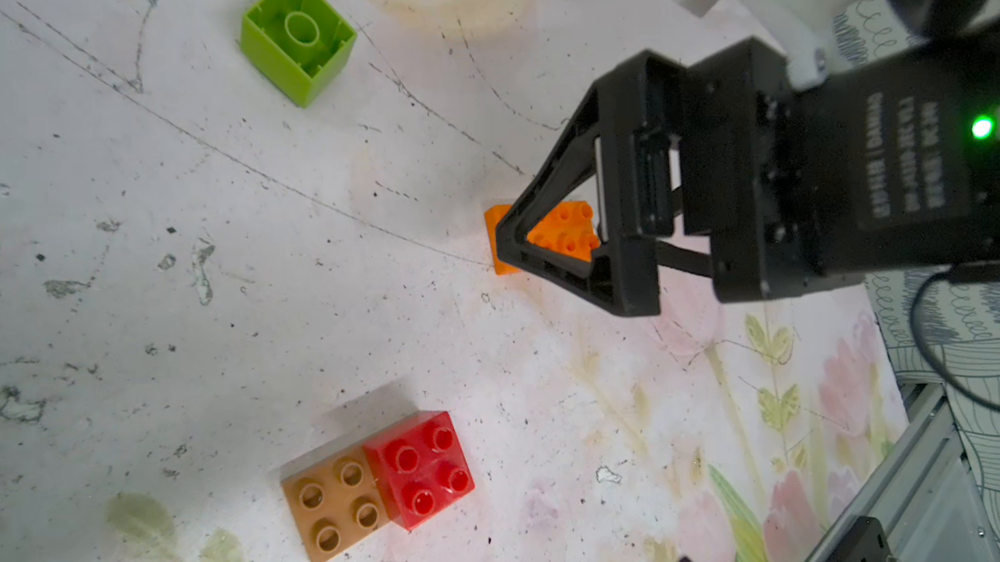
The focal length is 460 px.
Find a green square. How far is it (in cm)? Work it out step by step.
Position in the image: (297, 41)
Endpoints: (263, 73), (329, 5)
Size in the image = sqrt((329 - 263)^2 + (73 - 5)^2) = 95 px
Real size: about 3.7 cm
Distance = focal length * real size / size in the image = 460 * 3.7 / 95 = 17.9 cm
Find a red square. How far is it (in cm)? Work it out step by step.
Position in the image: (416, 457)
Endpoints: (378, 485), (462, 453)
Size in the image = sqrt((462 - 378)^2 + (485 - 453)^2) = 90 px
Real size: about 3.4 cm
Distance = focal length * real size / size in the image = 460 * 3.4 / 90 = 17.4 cm
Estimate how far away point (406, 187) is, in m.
0.218
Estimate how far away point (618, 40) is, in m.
0.303
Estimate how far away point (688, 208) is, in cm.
13.4
